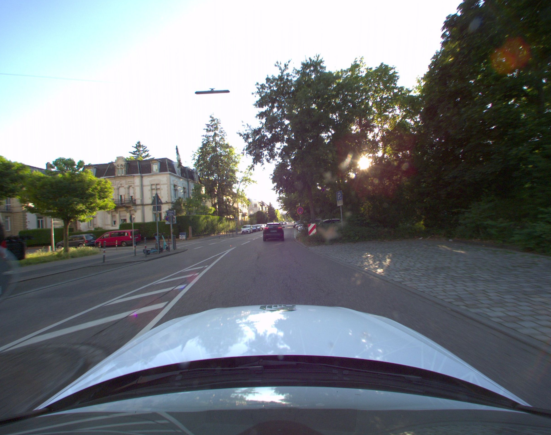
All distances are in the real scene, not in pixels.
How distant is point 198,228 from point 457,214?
27996 millimetres

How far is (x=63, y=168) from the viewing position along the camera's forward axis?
37.6 metres

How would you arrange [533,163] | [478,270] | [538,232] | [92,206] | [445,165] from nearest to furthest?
[478,270] → [538,232] → [533,163] → [445,165] → [92,206]

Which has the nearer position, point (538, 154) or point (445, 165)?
point (538, 154)

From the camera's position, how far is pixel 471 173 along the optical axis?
10207 millimetres

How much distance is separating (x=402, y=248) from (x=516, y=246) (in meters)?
3.65

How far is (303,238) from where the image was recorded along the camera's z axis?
50.8ft

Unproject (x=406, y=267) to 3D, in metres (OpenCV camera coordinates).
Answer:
(3.96, 1.49, 6.68)

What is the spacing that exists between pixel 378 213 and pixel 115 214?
38.7m

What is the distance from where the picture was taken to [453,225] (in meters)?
12.8

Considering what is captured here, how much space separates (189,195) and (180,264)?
35278mm

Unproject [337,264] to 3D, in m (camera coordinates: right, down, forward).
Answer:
(2.21, 1.67, 7.82)

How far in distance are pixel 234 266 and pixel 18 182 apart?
487 inches

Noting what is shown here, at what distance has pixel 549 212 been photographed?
6878mm

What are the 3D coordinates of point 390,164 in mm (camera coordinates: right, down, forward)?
(7144, -3214, 13754)

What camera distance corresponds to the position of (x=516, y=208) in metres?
9.70

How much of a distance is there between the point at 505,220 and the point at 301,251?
906 centimetres

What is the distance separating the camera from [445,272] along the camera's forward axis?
18.7 feet

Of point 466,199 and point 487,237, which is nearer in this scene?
point 487,237

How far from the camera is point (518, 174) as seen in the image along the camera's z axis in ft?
29.2

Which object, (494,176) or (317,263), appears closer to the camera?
(317,263)

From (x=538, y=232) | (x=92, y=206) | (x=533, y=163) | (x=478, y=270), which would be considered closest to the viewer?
(x=478, y=270)

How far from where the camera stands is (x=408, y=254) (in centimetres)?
876
